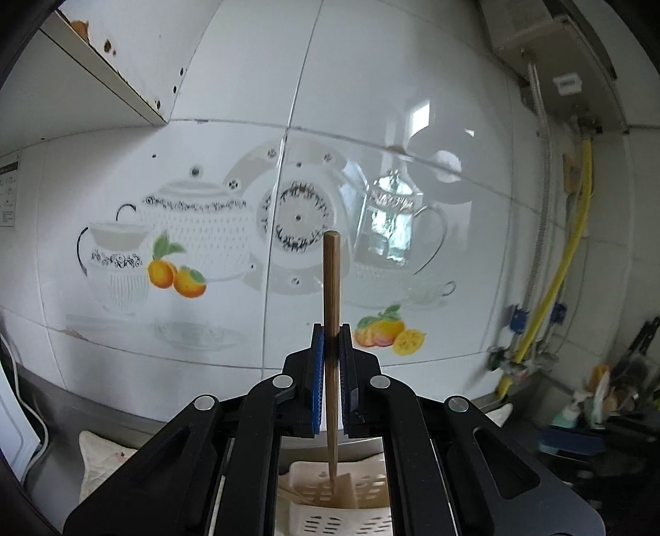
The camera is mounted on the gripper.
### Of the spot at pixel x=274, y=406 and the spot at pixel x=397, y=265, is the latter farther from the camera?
Yes

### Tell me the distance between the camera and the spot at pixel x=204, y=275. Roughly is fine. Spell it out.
Twenty-two centimetres

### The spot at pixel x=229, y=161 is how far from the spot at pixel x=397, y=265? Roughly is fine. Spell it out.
Twenty centimetres

